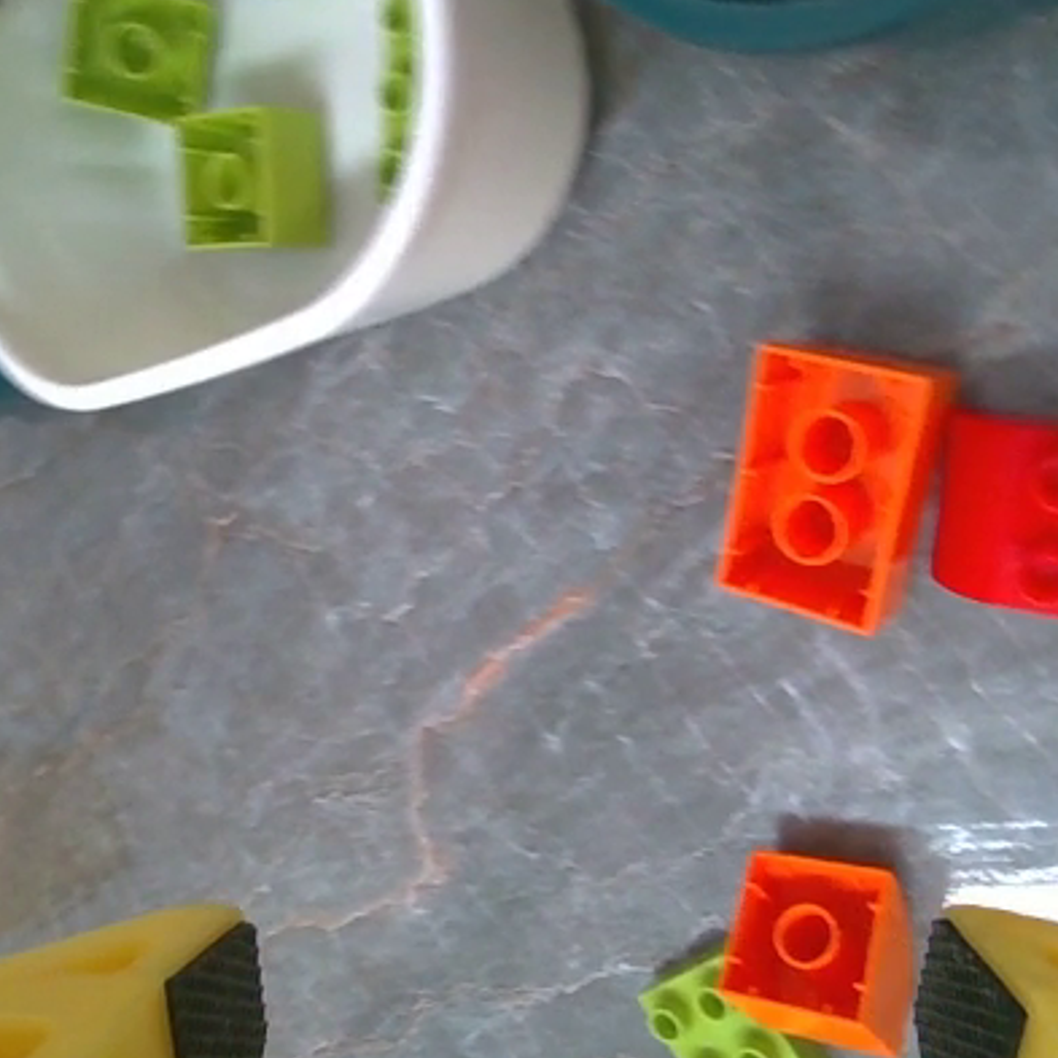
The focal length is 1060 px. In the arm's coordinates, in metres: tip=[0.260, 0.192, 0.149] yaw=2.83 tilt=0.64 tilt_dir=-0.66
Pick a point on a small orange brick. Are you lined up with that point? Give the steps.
Small orange brick: pixel (811, 943)
Where the gripper would land if lowered vertically: (988, 599)
Offset right in the image ≈ -0.023 m
Offset up in the image ≈ -0.073 m
Image right, in the arm's axes = (cos(yaw), sin(yaw)) = (cos(2.83), sin(2.83)) = (-0.952, 0.307)
Image up, in the arm's axes = (-sin(yaw), cos(yaw)) = (-0.307, -0.952)
Move = offset right × image right + offset up × image up = -0.023 × (-0.952, 0.307) + (-0.073) × (-0.307, -0.952) = (0.044, 0.062) m
New position = tip + move = (0.260, 0.192) + (0.044, 0.062) = (0.304, 0.254) m
Length of the move = √(0.044² + 0.062²) = 0.076 m
Lined up (within 0.02 m)? 0.076 ≥ 0.02, so no
